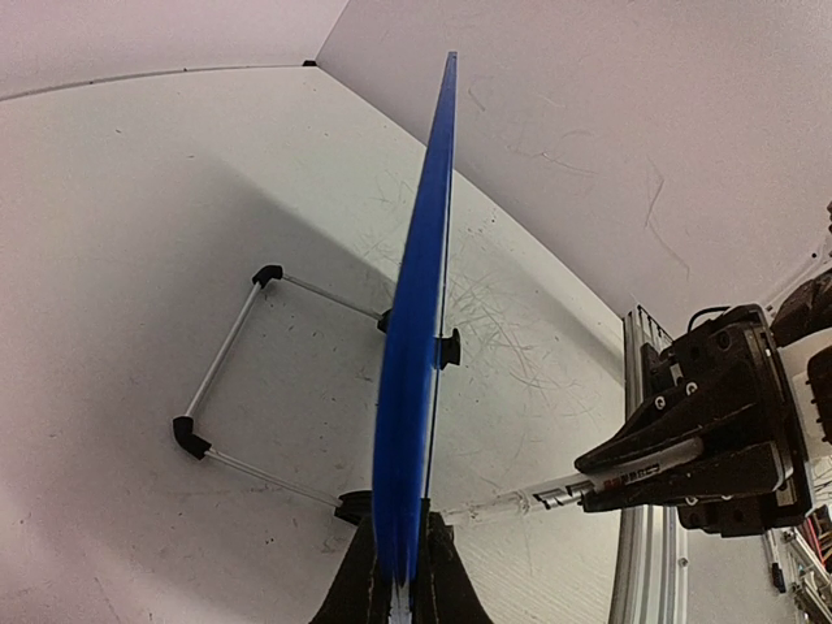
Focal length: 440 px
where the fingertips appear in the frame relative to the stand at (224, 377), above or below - below
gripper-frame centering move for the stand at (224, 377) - 11.4 centimetres left; 6.6 centimetres down
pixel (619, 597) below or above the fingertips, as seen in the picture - below
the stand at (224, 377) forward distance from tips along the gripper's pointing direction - 15.1 centimetres
